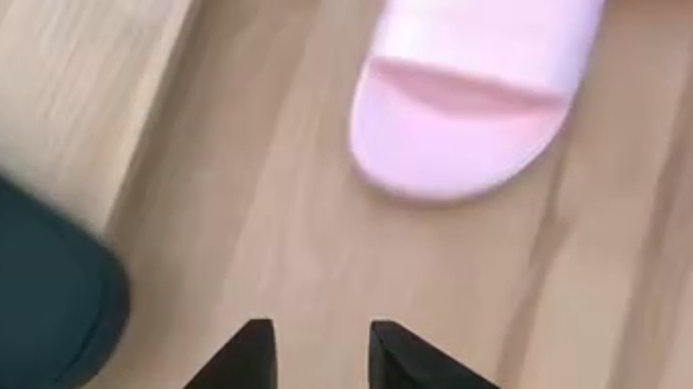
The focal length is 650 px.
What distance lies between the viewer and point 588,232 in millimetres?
332

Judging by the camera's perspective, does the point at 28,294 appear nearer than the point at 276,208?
Yes

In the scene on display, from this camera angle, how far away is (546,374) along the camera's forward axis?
0.313m

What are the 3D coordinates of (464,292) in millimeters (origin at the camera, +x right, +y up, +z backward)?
(56, -48, -324)

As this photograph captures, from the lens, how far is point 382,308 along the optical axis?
323 millimetres

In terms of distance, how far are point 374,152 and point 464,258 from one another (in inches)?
2.72

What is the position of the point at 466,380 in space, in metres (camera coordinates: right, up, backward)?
(0.015, -0.023, -0.083)

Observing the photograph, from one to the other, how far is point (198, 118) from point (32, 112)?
0.086 metres

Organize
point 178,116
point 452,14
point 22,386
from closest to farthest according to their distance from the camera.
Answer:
point 22,386 < point 452,14 < point 178,116

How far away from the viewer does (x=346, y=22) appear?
365 millimetres

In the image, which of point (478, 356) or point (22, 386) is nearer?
point (22, 386)

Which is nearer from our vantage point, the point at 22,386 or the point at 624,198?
the point at 22,386

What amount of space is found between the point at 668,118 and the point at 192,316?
0.259m

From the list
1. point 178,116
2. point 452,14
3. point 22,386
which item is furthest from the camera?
point 178,116

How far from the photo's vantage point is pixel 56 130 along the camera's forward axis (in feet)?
0.988

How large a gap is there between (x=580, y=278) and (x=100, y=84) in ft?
0.820

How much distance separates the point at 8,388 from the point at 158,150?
14.9 centimetres

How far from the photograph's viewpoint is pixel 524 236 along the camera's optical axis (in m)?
0.332

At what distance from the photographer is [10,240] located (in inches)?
10.34

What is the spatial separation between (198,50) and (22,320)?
0.586 ft

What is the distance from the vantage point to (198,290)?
1.073 ft

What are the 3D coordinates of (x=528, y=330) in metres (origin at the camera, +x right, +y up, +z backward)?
(0.085, -0.065, -0.319)

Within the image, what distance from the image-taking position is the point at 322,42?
361mm
